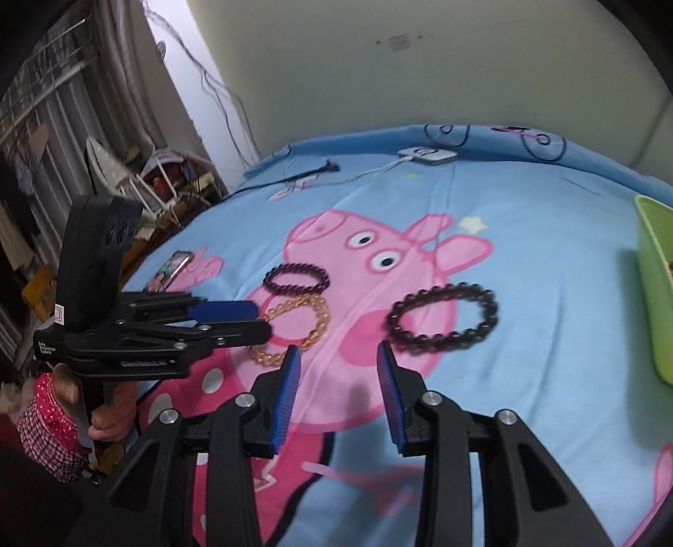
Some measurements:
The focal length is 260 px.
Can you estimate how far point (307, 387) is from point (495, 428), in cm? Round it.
approx. 11 cm
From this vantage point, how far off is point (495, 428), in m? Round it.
approx. 0.06 m
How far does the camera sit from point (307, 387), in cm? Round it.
approx. 15 cm
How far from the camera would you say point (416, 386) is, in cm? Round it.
approx. 8 cm
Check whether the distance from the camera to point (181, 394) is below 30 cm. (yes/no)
yes
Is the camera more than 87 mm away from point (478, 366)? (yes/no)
yes
